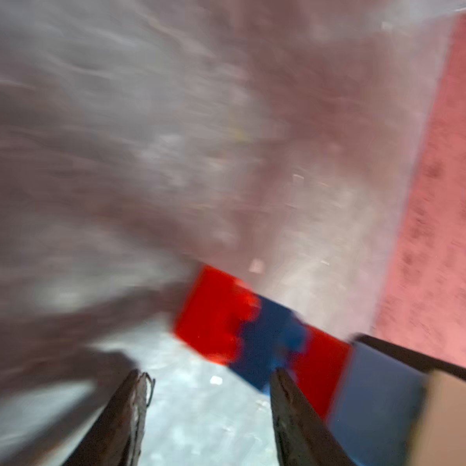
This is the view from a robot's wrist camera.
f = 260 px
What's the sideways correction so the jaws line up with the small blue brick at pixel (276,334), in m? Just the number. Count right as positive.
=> 0.027
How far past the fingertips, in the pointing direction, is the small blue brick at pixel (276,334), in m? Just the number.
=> 0.012
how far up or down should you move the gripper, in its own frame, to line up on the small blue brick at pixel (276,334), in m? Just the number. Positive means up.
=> 0.010
